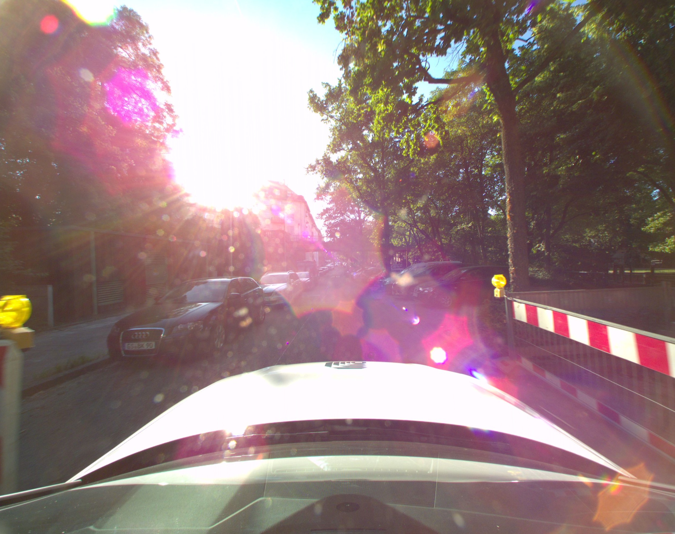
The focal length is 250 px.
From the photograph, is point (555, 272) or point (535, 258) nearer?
point (555, 272)

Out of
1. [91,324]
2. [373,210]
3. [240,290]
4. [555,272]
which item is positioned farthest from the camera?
[373,210]

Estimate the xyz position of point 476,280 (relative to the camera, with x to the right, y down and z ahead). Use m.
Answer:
(4.85, 0.53, 9.08)

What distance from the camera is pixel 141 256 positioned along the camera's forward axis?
10.2 metres

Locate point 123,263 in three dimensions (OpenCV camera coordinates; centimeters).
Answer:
(-810, -6, 935)

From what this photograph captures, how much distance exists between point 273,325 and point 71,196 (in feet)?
56.9

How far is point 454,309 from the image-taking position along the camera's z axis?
8.63 metres

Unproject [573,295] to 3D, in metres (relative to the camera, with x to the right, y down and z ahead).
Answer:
(3.40, 0.44, 3.71)

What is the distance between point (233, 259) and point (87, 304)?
11673mm

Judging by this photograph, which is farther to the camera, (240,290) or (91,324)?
(91,324)

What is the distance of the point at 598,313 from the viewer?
6.64 m

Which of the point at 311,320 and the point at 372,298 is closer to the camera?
the point at 311,320

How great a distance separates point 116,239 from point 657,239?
215ft

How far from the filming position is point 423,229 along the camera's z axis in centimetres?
2815

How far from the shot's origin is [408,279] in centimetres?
1162

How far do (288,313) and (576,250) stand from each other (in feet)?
48.6

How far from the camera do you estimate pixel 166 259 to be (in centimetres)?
1180

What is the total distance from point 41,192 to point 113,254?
1057 centimetres

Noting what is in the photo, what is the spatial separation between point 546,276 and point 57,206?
2751 centimetres

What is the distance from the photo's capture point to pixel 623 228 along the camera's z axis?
41.2 m

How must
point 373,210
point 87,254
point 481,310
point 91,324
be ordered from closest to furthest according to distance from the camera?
point 481,310
point 91,324
point 87,254
point 373,210

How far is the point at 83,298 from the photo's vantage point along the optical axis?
7858 mm

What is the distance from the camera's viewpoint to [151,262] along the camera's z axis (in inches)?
433
